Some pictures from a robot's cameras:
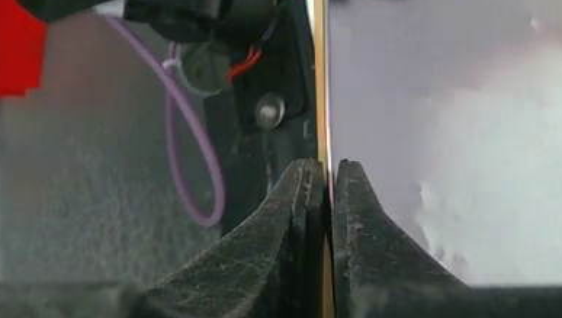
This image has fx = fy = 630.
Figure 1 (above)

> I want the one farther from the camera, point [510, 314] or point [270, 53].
point [270, 53]
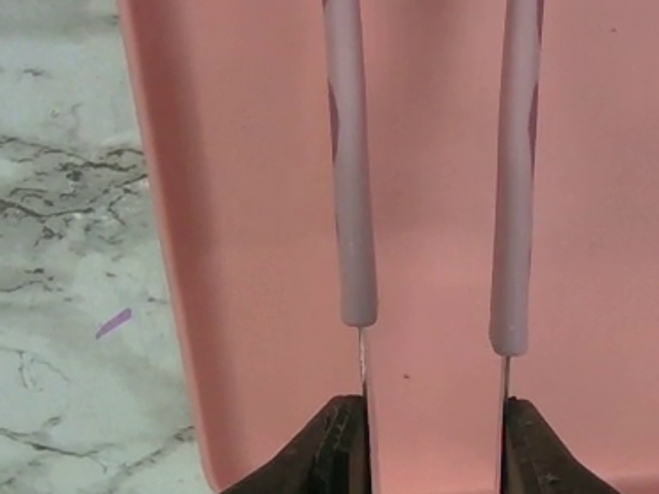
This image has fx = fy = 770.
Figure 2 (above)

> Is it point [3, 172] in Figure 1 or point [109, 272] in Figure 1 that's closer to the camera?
point [109, 272] in Figure 1
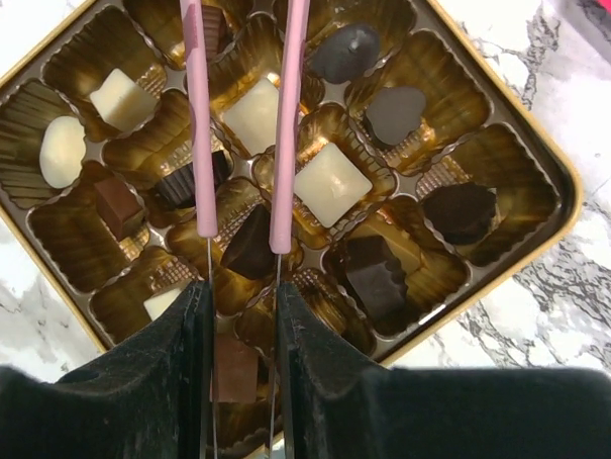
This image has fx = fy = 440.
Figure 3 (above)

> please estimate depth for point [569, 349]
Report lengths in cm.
22.0 centimetres
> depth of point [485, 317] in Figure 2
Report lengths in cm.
20.2 centimetres
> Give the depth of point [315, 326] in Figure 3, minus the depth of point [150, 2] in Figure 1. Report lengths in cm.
-34.1 centimetres
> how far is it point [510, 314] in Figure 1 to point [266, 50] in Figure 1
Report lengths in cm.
51.9 centimetres
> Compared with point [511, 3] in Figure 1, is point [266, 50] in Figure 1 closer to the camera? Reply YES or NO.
NO
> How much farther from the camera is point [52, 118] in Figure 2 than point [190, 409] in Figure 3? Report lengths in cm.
9.7 centimetres
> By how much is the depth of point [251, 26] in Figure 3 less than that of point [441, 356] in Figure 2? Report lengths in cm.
4.1 centimetres
